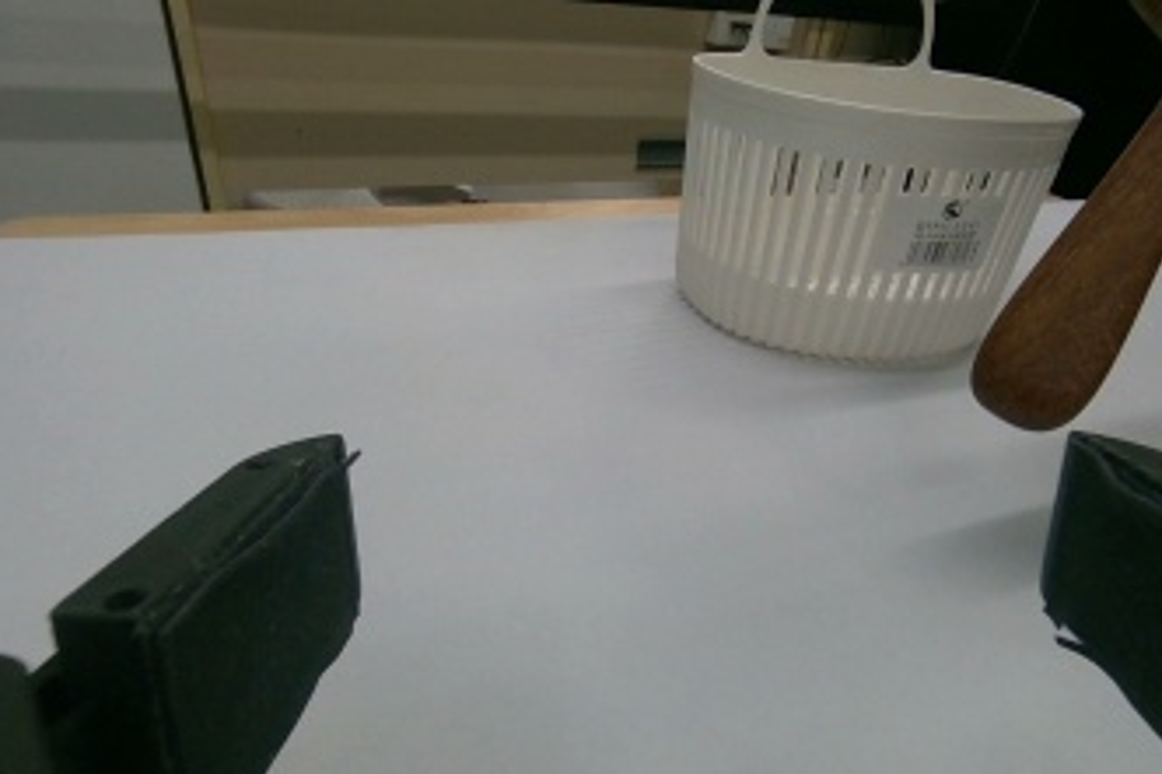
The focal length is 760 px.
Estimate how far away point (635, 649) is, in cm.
18.2
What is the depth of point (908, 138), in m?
0.259
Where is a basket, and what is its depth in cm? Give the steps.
Pixel: (869, 169)
Opposite edges: (688, 162), (1044, 196)
Apparent size = √((1044 - 688)² + (196 - 162)²) = 358 px
Real size ≈ 13.8 cm
Distance from the camera = focal length · real size / apparent size = 760 · 13.8 / 358 = 29.3 cm
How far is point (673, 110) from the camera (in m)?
1.537
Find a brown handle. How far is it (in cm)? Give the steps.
Pixel: (1055, 337)
Opposite edges: (1074, 217), (1155, 266)
Apparent size = √((1155 - 1074)² + (266 - 217)²) = 95 px
Real size ≈ 2.3 cm
Distance from the camera = focal length · real size / apparent size = 760 · 2.3 / 95 = 18.4 cm
